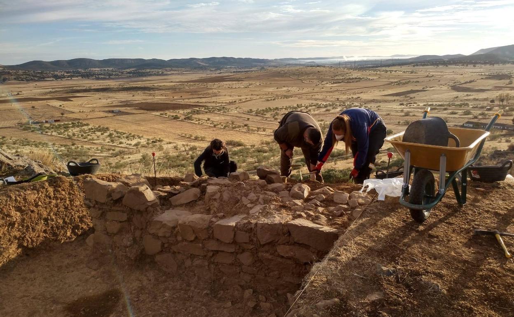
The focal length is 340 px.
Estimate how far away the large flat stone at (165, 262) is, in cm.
493.8
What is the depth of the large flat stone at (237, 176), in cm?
598.4
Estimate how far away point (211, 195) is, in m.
5.266
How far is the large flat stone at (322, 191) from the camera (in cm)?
507.4
